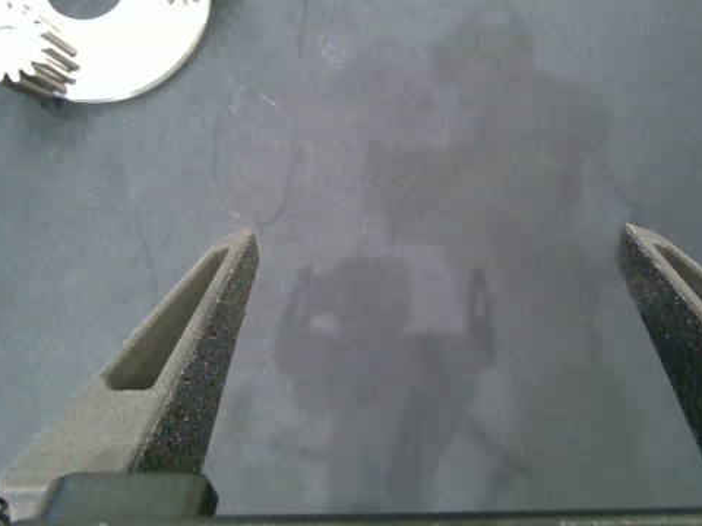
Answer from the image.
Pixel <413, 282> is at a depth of 11.2 inches.
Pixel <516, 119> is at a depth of 11.1 inches.
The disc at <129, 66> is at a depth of 11.1 inches.
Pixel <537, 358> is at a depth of 11.1 inches.
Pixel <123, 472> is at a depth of 2.6 inches.
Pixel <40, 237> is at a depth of 11.5 inches.
